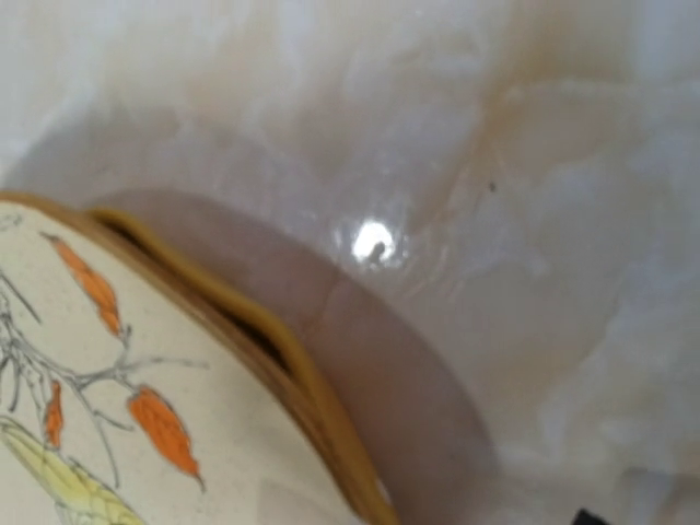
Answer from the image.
The distance between the lens and the point at <310, 333> is 13.2 cm.
The estimated distance from the point at <132, 381> to the point at <325, 510> is 5.9 cm.
From where the picture was taken, the point at <168, 362> is about 11.9 cm away.
The point at <132, 381> appears at a camera distance of 12.8 cm.
The distance between the lens and the point at <582, 381> is 10.7 cm.
